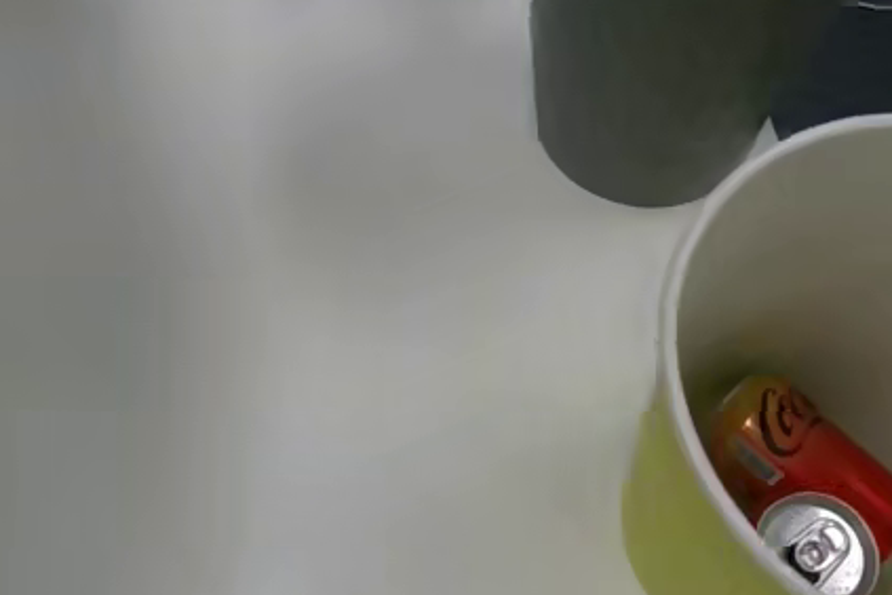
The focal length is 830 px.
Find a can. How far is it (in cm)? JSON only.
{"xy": [829, 545], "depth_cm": 43.5}
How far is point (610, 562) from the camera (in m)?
0.495
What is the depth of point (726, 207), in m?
0.307
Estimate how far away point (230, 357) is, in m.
0.539
